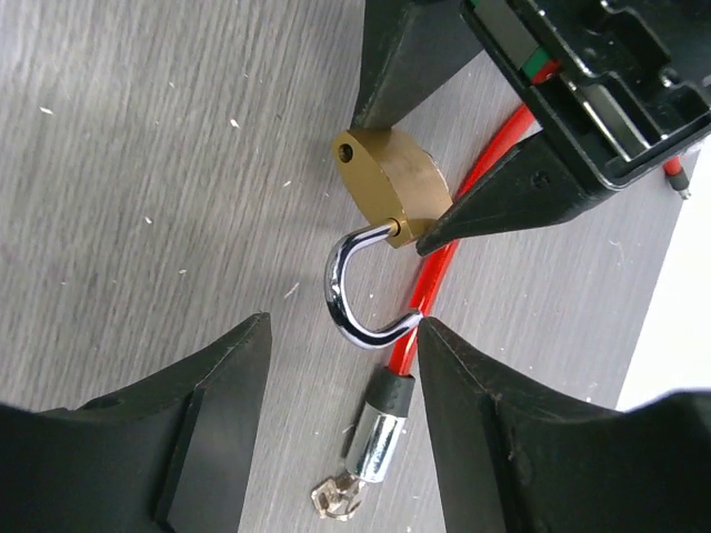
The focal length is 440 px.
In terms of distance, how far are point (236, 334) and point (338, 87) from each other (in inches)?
5.03

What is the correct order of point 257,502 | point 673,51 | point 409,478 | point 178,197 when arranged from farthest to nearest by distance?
point 409,478, point 257,502, point 178,197, point 673,51

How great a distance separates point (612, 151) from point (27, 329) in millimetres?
177

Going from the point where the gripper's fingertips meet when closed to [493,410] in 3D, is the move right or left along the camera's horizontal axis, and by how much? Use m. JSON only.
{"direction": "right", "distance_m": 0.026}

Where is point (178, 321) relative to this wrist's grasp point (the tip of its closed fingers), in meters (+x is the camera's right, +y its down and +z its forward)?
(-0.066, 0.002, 0.024)

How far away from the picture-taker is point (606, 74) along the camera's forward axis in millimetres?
91

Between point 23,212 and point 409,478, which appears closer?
point 23,212

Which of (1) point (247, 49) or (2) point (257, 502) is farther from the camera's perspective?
(2) point (257, 502)

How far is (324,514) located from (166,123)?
0.217 meters

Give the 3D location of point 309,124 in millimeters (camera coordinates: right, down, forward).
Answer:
(-18, -64, 190)

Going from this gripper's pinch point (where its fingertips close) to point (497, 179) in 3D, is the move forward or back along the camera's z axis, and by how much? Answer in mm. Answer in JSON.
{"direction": "back", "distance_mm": 27}

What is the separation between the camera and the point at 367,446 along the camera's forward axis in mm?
235

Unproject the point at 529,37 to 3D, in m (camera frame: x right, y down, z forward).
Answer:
(0.040, -0.052, 0.096)

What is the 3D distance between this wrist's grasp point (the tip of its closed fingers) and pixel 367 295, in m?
0.086

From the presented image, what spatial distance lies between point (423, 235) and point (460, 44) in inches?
2.63

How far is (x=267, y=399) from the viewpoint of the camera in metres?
0.208

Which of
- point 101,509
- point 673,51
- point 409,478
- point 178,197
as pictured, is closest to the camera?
point 101,509

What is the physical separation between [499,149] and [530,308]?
146 millimetres

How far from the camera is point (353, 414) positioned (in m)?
0.249

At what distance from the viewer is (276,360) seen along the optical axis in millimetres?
207

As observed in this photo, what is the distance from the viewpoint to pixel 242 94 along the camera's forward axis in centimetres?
16.9

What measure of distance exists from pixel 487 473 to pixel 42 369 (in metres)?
0.147

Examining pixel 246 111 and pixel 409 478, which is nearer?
pixel 246 111

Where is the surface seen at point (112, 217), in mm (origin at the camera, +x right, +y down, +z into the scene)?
(-82, -19, 151)

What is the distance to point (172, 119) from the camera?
156 mm

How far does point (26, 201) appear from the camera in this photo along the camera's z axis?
0.135 m

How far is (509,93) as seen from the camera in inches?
10.72
